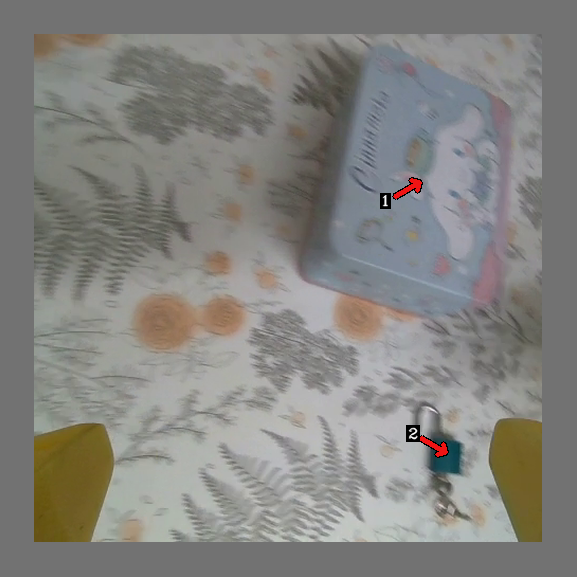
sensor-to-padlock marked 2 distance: 30.9cm
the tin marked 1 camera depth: 28.0cm
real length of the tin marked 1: 18.3cm
